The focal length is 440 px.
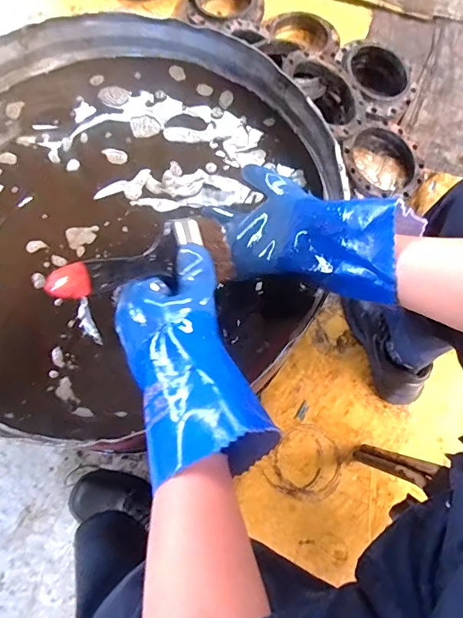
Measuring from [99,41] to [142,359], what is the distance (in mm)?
528

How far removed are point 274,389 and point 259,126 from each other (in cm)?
46.4

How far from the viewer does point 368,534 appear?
2.497 feet

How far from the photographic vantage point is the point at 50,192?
0.578 meters

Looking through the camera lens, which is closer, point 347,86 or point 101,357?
point 101,357

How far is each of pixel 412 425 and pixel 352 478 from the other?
15.1 cm

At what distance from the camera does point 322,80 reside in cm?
91.9

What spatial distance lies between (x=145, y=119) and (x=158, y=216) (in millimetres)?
160

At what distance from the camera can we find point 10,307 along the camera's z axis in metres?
0.535

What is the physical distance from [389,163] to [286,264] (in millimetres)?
656

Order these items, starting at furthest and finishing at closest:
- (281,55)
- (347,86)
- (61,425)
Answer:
(281,55)
(347,86)
(61,425)

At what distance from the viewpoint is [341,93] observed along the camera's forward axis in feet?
3.022

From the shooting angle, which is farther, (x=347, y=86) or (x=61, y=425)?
(x=347, y=86)

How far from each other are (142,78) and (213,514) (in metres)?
0.605

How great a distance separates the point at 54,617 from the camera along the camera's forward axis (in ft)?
2.281

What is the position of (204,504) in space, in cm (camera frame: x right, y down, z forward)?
(-1.7, 12.4, 27.7)

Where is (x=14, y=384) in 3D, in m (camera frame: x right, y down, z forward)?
(-0.251, 0.087, 0.504)

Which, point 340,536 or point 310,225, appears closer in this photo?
point 310,225

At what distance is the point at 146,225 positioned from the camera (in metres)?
0.568

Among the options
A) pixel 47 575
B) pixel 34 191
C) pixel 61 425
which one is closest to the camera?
pixel 61 425

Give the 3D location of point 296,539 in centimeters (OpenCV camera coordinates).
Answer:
(11.1, 39.6, 75.1)

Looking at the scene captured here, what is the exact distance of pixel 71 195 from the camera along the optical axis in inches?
22.72

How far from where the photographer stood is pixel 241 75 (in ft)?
2.042
